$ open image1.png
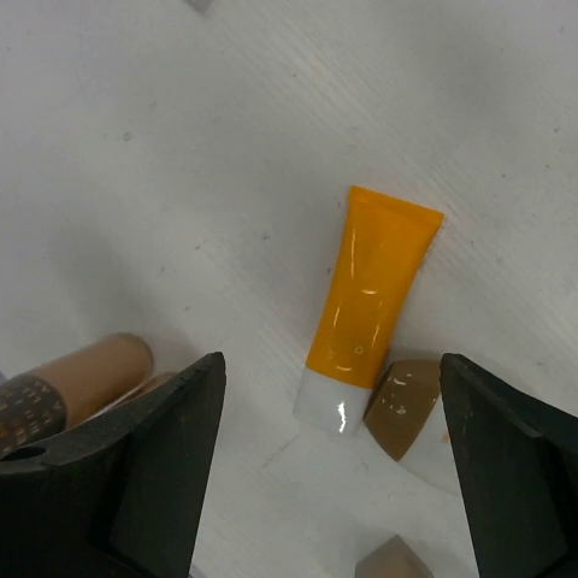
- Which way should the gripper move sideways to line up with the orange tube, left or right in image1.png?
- right
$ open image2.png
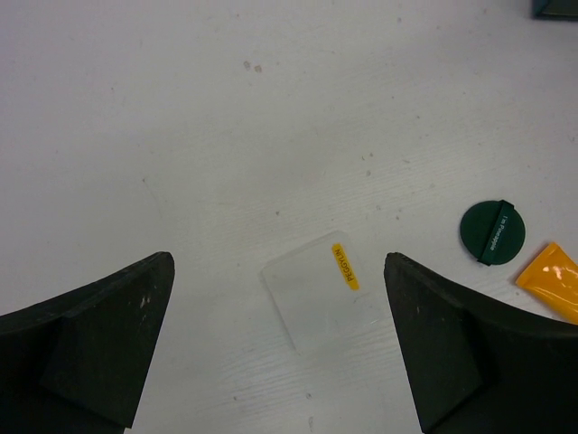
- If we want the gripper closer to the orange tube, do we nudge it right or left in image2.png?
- right
